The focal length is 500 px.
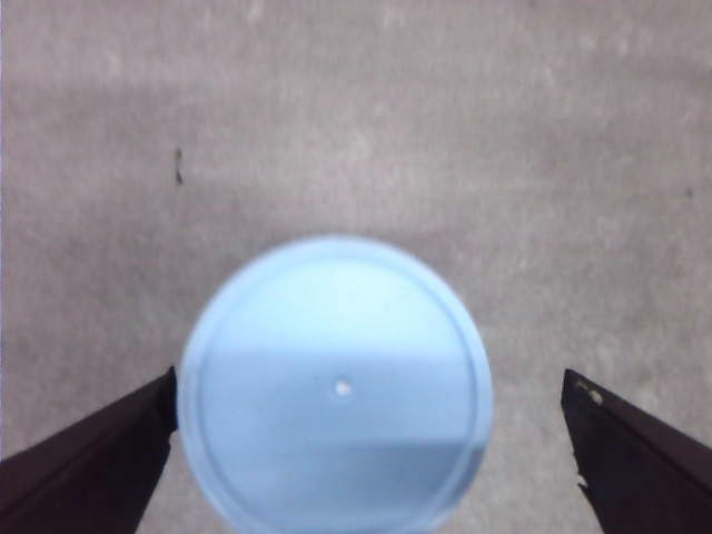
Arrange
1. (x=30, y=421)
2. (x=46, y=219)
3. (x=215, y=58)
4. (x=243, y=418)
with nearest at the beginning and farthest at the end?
(x=243, y=418) → (x=30, y=421) → (x=46, y=219) → (x=215, y=58)

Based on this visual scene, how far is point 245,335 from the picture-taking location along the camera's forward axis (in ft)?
0.297

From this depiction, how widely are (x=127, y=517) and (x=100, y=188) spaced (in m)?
0.152

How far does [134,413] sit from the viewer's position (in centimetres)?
10.1

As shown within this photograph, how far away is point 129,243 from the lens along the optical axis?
0.202m

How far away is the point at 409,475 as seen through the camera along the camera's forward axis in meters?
0.092

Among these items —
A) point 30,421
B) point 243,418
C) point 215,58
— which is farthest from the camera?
point 215,58

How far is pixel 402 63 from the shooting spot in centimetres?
24.1

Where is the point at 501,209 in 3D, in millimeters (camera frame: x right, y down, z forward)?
(59, -25, 226)

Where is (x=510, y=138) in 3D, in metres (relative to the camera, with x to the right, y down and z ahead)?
(0.065, -0.060, 0.237)

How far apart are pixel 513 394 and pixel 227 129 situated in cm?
16.4

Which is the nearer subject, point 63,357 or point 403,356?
point 403,356

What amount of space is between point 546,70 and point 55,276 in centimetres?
23.7

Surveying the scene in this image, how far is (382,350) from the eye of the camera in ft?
0.307

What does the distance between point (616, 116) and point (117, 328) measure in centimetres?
24.3

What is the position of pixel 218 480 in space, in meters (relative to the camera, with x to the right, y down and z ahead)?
(-0.026, 0.036, 0.086)

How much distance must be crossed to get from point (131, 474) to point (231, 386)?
1.07 inches

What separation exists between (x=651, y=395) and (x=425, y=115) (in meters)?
0.156

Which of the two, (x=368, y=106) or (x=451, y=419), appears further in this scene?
(x=368, y=106)

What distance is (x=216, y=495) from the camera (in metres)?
0.086

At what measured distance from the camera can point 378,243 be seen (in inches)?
8.46

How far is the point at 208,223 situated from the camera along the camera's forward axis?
208 millimetres

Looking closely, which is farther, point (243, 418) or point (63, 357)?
point (63, 357)
